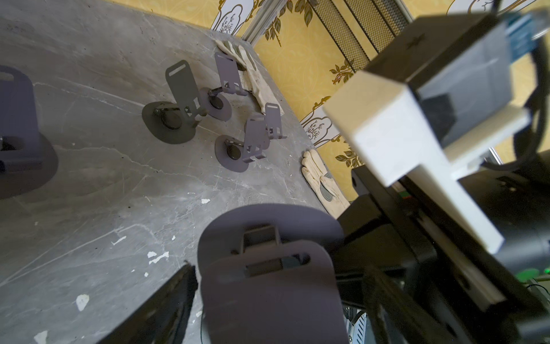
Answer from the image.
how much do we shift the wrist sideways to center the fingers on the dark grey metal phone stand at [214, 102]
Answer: 0.140m to the left
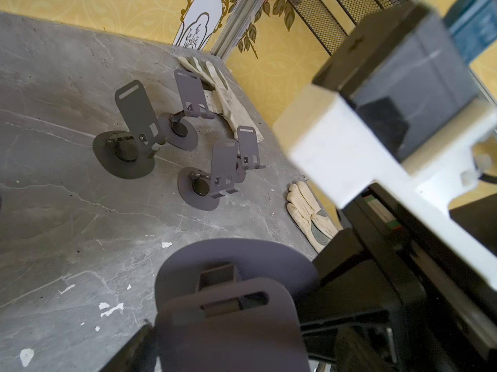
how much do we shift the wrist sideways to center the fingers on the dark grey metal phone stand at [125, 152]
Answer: 0.177m to the left
